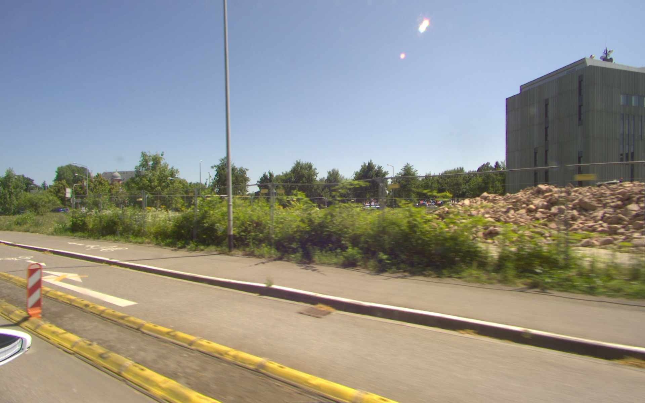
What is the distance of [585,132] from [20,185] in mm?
86279

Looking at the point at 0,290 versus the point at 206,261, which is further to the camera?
the point at 206,261

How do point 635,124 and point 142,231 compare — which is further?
point 635,124

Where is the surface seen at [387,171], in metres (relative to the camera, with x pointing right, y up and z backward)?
(13.49, 7.37, -69.11)

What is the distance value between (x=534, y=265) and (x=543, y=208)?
9376 millimetres

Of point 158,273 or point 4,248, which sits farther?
point 4,248

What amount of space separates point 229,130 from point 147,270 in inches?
172

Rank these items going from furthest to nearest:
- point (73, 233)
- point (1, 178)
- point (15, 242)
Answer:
point (1, 178) → point (73, 233) → point (15, 242)

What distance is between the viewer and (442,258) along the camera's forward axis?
274 inches

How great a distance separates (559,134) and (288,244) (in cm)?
6909

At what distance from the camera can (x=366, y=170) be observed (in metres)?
69.9

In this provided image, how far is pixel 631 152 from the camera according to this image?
189 feet

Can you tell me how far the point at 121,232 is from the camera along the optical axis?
1451 centimetres

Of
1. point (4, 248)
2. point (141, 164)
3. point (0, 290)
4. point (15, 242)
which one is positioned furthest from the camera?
point (141, 164)

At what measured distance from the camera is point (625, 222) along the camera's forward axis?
11.1 metres

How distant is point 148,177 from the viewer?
24.1 metres

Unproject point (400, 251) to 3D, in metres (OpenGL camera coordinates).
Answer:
(1.74, -0.94, -7.41)

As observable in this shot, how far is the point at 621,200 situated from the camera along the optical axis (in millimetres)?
11903

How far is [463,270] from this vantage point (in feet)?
21.2

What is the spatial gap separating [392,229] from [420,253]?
0.83m

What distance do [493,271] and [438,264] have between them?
1.21 m

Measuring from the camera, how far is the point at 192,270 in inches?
301

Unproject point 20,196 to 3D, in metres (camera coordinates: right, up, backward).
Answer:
(-40.37, 1.38, -44.11)
